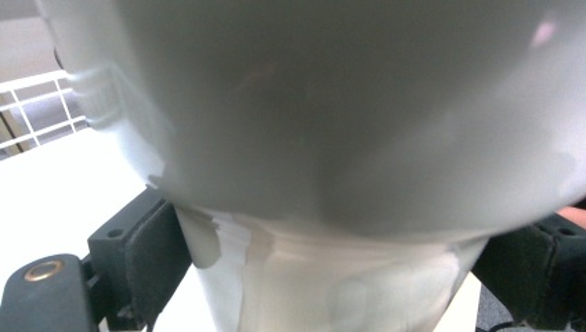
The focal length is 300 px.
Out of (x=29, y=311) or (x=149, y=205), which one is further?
(x=149, y=205)

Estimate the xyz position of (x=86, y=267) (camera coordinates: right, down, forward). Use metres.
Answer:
(-0.044, 0.022, 0.063)

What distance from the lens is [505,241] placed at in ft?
0.236

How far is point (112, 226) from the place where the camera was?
67mm

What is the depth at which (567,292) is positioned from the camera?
65 millimetres

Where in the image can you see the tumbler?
(346, 139)

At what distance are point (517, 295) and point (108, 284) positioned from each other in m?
0.093

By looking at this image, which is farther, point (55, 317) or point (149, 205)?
point (149, 205)

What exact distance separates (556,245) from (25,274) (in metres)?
0.107

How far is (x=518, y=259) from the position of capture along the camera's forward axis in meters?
0.069

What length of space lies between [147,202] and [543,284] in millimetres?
94

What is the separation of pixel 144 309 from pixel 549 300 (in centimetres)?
9.0

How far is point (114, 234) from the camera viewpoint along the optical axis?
0.066 metres

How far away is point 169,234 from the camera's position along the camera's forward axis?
0.077 meters

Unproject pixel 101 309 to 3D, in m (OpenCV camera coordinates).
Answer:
(-0.041, 0.031, 0.064)

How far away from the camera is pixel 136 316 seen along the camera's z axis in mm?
66

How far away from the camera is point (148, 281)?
2.73 inches
